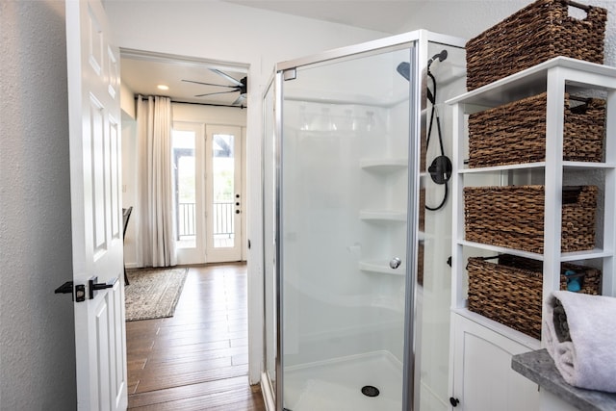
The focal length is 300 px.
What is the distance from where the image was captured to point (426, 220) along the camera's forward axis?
4.96 feet

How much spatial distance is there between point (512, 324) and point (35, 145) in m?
1.75

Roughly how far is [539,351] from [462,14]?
68.2 inches

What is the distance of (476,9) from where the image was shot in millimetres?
1574

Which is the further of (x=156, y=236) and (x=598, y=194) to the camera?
(x=156, y=236)

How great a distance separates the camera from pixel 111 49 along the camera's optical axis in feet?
4.89

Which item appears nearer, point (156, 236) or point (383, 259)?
point (383, 259)

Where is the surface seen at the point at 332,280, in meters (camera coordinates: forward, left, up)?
(2.04, -0.17, -0.51)

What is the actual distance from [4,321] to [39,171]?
51 cm

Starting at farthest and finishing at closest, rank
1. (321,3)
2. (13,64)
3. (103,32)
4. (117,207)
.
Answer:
(321,3) → (117,207) → (103,32) → (13,64)

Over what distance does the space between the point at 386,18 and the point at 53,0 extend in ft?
6.20

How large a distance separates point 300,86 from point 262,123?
423 millimetres

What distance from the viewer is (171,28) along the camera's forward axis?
5.99 ft

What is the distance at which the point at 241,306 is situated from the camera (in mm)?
3307

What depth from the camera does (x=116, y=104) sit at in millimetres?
1624

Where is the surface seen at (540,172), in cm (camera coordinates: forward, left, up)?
(117, -92, 13)

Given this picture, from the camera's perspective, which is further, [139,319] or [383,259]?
[139,319]

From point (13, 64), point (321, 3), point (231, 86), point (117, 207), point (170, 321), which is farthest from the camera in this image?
point (231, 86)

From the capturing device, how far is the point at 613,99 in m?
0.94

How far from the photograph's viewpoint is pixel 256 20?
198 centimetres

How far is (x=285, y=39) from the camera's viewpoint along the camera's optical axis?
80.6 inches

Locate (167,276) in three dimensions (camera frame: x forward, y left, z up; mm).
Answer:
(4281, 2020, -1027)

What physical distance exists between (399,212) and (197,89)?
12.4ft
